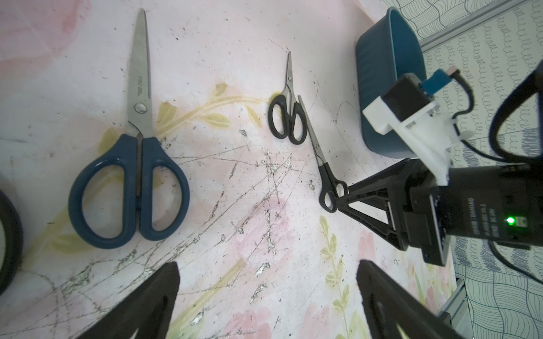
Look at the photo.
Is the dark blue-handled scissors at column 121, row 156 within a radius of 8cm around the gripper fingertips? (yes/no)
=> No.
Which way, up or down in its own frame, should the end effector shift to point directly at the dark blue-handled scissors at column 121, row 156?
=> Up.
